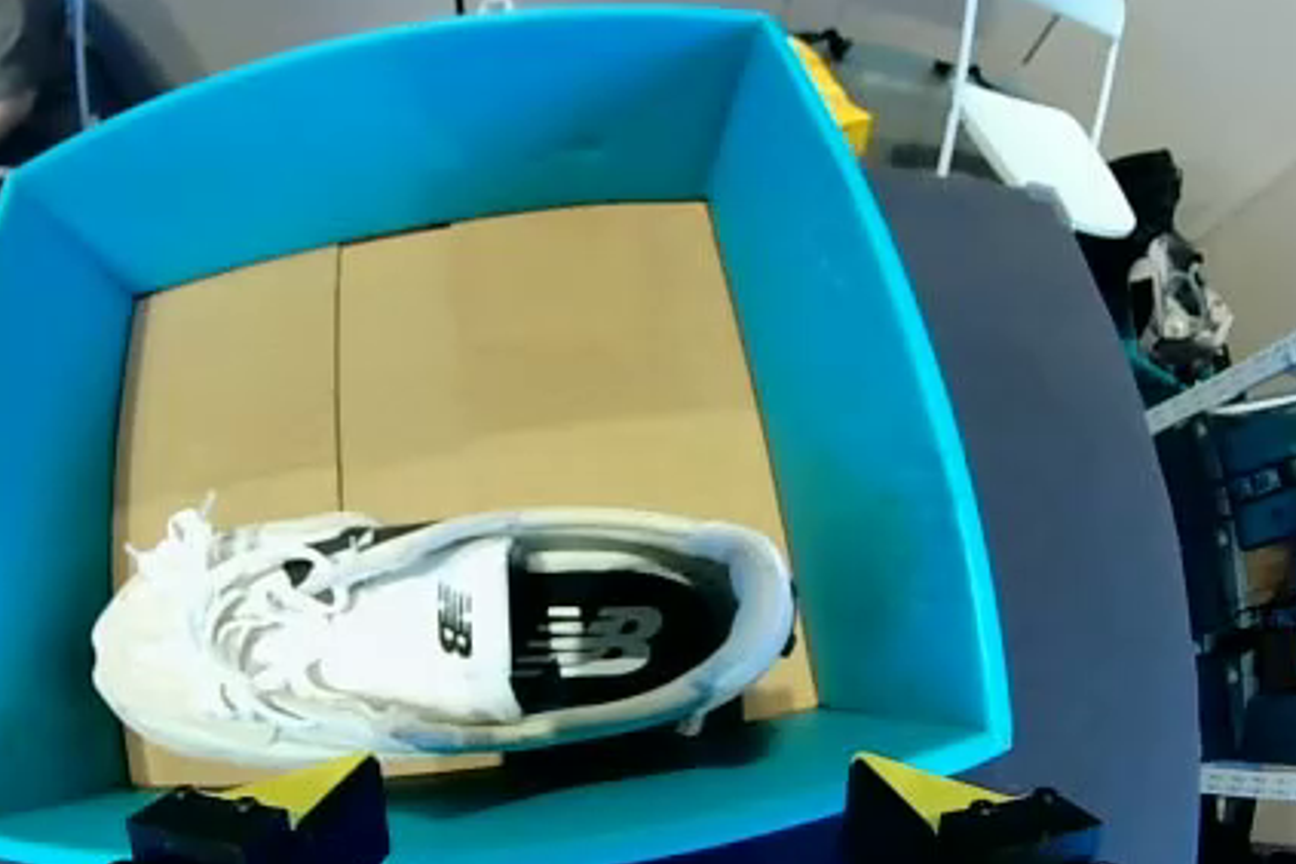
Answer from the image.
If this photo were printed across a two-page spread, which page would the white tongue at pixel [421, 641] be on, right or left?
left
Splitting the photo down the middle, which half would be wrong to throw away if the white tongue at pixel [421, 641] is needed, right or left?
left
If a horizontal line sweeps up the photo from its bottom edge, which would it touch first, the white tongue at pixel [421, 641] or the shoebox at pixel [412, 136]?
the white tongue
